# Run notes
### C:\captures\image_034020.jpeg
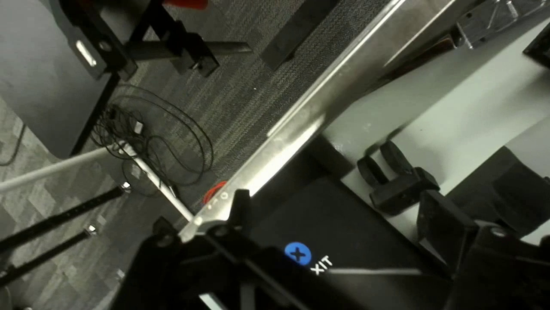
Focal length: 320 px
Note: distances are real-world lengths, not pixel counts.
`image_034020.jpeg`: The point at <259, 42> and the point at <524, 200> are 0.9m apart.
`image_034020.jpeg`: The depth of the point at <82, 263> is 1.9m.
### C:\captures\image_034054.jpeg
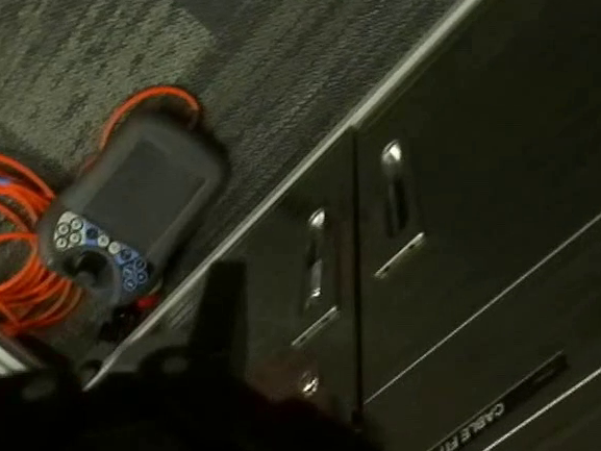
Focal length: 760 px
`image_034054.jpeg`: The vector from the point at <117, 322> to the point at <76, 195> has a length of 0.2m.
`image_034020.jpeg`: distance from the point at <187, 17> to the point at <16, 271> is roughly 1.2m
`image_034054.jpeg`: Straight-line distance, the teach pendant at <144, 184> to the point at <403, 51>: 0.4m.
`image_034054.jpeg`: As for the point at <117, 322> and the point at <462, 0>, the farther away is the point at <117, 322>.
